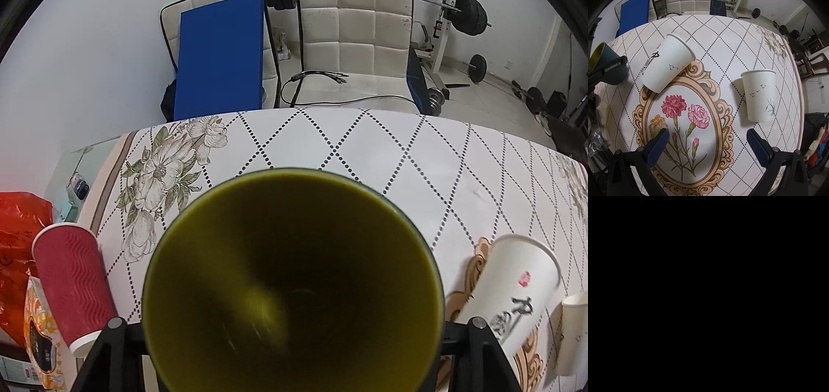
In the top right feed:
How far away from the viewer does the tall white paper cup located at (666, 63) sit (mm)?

Its depth is about 117 millimetres.

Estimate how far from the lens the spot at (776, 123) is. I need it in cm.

It's about 19.4 centimetres away.

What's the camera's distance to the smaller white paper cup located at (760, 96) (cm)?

I'd say 13.3 centimetres.

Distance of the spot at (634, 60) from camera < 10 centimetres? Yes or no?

no

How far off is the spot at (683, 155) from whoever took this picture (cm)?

About 16.2 centimetres from the camera.

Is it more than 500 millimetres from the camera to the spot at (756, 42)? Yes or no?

no

